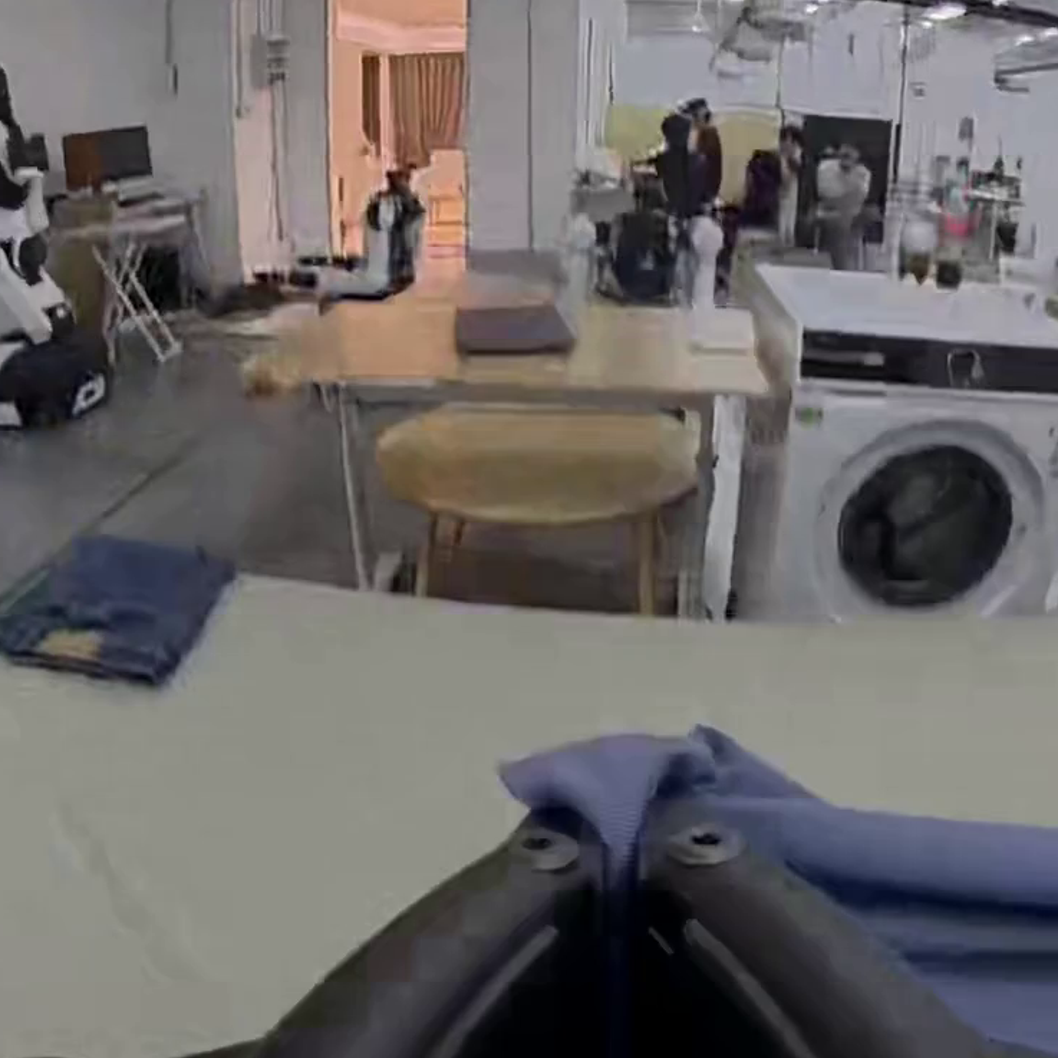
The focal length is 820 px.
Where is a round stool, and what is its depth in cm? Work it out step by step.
Location: (461, 465)
Opposite edges: (401, 500), (659, 514)
Size in the image = √((659 - 401)² + (514 - 500)²) = 258 px
Actual size ≈ 52.5 cm
Depth = focal length · actual size / size in the image = 820 · 52.5 / 258 = 166.9 cm
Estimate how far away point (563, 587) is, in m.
2.06
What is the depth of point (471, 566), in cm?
214.2
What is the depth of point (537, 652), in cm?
93.2
